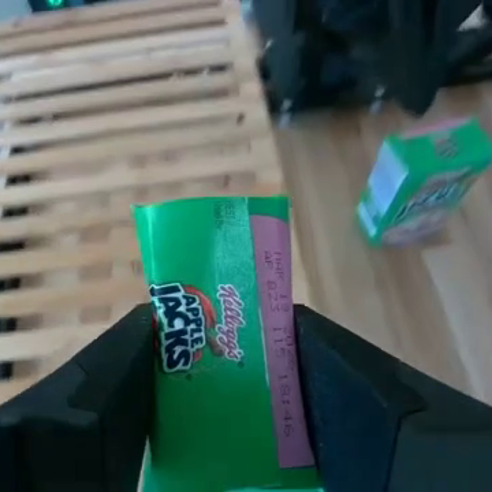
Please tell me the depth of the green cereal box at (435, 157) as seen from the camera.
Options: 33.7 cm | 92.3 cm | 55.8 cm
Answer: 33.7 cm
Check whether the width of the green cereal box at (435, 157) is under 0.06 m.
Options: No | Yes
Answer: No
